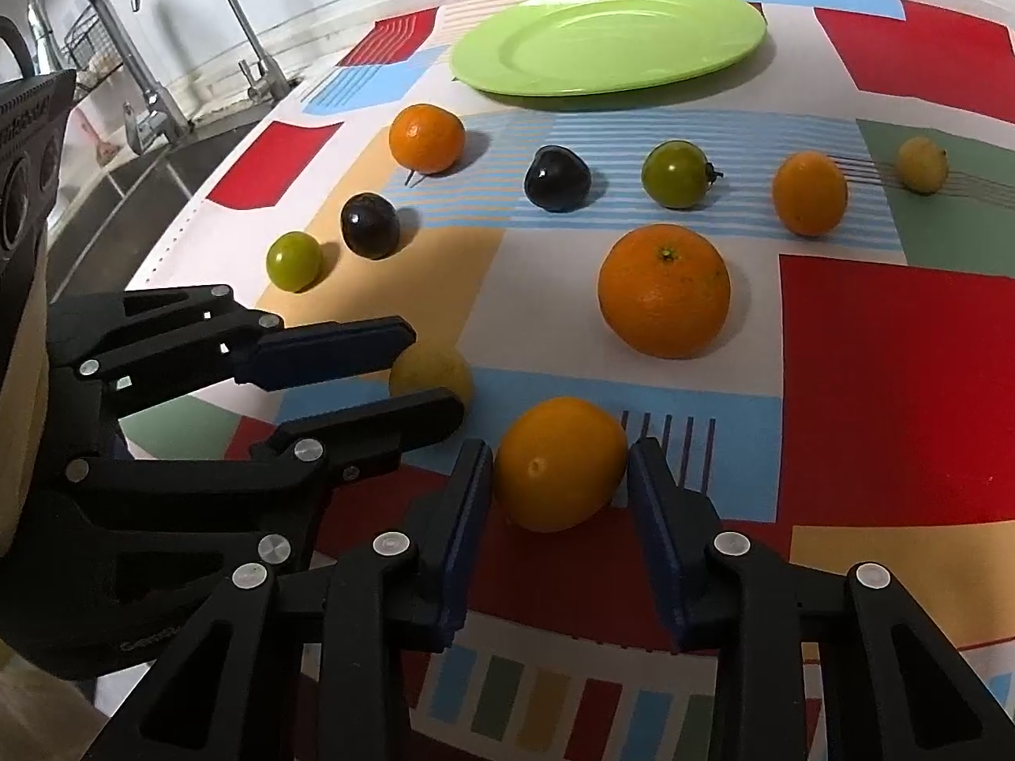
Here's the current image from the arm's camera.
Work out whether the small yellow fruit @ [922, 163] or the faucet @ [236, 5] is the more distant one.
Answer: The faucet
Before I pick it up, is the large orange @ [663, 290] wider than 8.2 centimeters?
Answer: No
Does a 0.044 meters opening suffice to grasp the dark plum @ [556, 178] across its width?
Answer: Yes
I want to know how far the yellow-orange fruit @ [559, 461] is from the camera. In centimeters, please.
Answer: 11.0 centimeters
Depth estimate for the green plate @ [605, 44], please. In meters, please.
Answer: 0.297 meters
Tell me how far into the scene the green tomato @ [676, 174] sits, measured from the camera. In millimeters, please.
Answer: 177 millimeters
